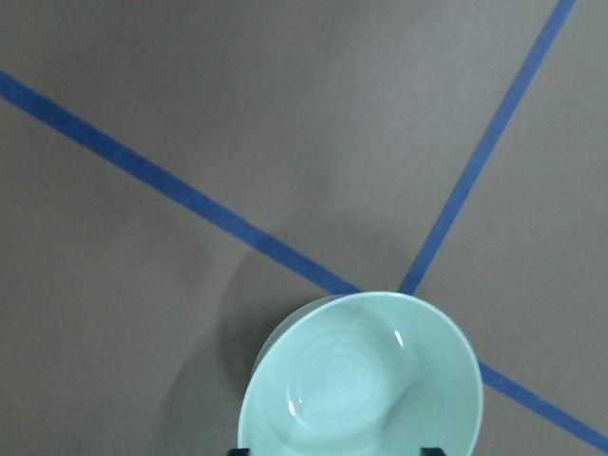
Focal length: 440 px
In this picture, how far from the camera is point <146, 122>, in millimeters? A rough figure will do.
=> 208 mm
Checking: how far is point <96, 132> from my camera right now, in millimeters? A rough figure will do.
=> 203 mm
Please give distance of point <121, 201> from point <452, 71>. Use millimeters. A rough figure will do.
=> 187 mm
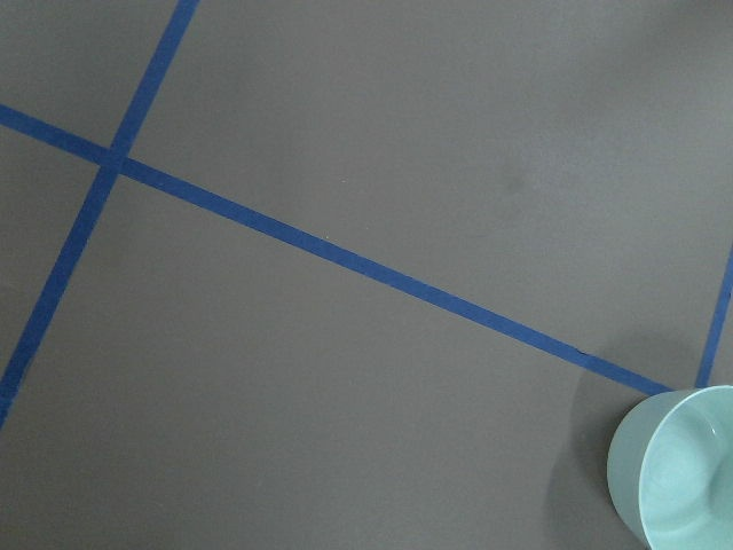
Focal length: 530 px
In this picture, how far from the camera is point <352, 226>, in millimeters? A rough figure will do.
=> 317 mm
Checking: how far is point <154, 525> from my camera right now, in millimeters? A rough figure will do.
=> 287 mm
Please give distance of point <154, 525> from point <239, 503>. Use millimeters. A rough figure will do.
=> 46 mm
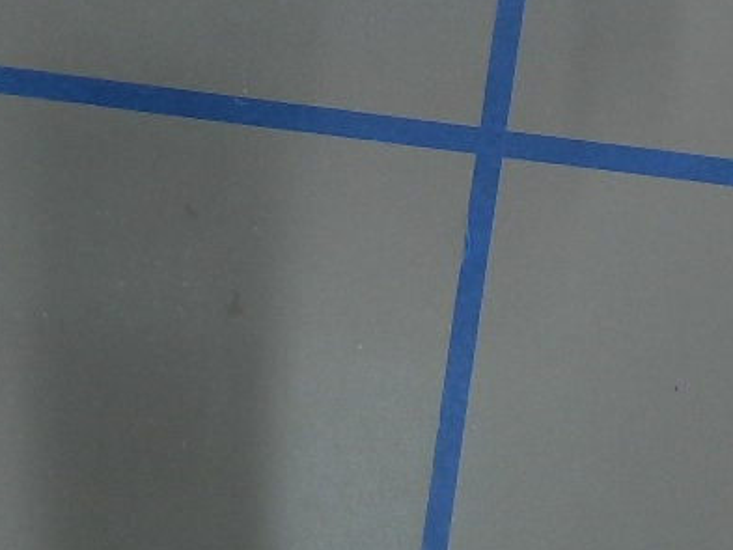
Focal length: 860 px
In this picture, how far from the camera is point <500, 138>, in millimeters? A rough figure will do.
=> 320 mm
Checking: how far is point <562, 176> from my camera right now, in millimeters? A rough figure will do.
=> 322 mm
Please give distance of point <653, 19> from point <500, 138>. Use millimeters. A rough figure will do.
=> 72 mm
